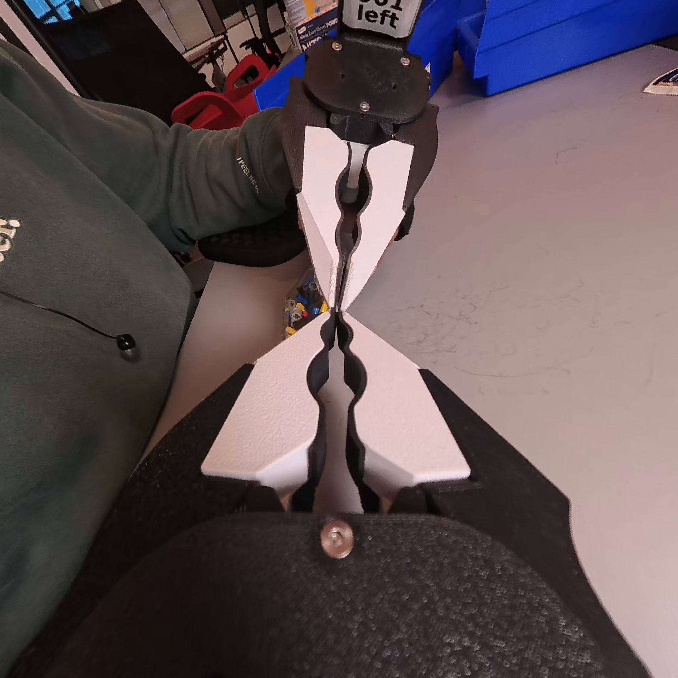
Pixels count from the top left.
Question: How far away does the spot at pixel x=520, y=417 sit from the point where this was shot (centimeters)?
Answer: 15.6

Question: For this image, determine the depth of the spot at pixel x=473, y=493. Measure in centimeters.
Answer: 6.0

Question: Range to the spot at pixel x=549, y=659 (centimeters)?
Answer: 3.8

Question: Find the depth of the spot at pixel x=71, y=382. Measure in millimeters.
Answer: 197

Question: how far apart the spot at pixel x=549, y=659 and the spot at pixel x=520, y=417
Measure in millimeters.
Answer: 138

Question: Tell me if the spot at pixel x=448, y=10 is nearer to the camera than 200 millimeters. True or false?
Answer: False

